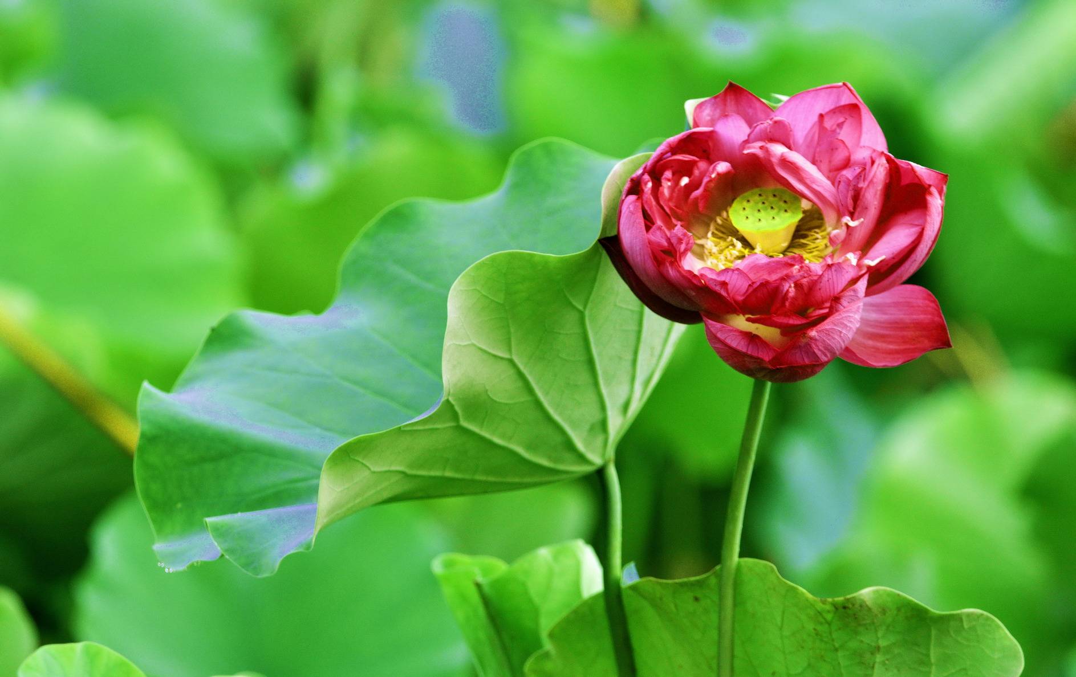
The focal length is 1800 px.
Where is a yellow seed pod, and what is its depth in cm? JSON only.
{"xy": [767, 217], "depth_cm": 76.5}
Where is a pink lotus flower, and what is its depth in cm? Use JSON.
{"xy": [786, 235], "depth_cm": 76.8}
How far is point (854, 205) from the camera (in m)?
0.75
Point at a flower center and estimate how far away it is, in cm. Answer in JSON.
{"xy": [765, 229], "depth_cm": 76.4}
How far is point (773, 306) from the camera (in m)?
0.72
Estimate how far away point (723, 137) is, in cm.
77.2
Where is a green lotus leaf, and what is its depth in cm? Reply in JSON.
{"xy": [407, 373], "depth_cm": 93.6}
